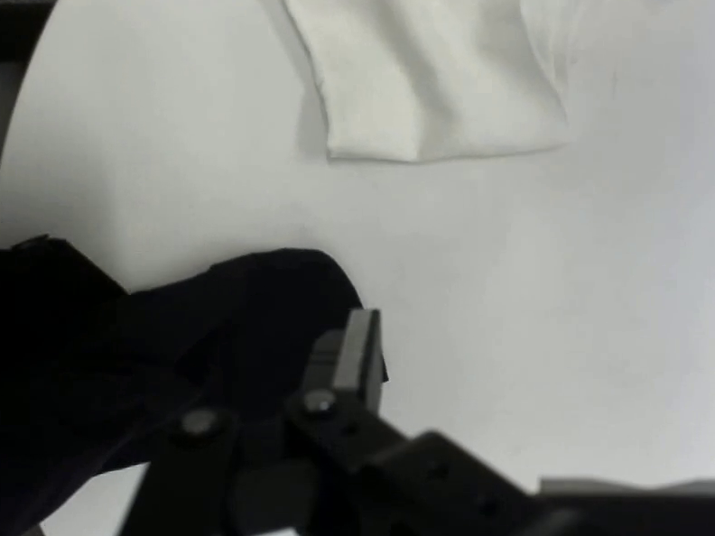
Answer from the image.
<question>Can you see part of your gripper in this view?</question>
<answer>Yes, at the bottom.</answer>
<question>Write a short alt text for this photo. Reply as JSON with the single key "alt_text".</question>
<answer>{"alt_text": "A robot gripper over a white surface, with black fabric on the left and white fabric at the top"}</answer>
<question>Please report the distance between the lens and the surface at (487,67). Use cm. Use a full sentence.</question>
<answer>From where the picture was taken, the surface at (487,67) is about 36.6cm away.</answer>
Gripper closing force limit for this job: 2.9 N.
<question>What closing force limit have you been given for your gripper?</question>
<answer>2.9 N</answer>
<question>How far back from the lens is the towel at (434,51)? Use cm. Use a full sentence.</question>
<answer>In this image, the depth of the towel at (434,51) is roughly 37.2cm.</answer>
<question>Give the depth of the surface at (459,524) relative to the camera. Use cm. Use a full sentence.</question>
<answer>The surface at (459,524) sits 8.1cm from the camera.</answer>
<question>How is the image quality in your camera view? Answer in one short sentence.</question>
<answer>The image is somewhat soft, with the dark areas losing most of their detail.</answer>
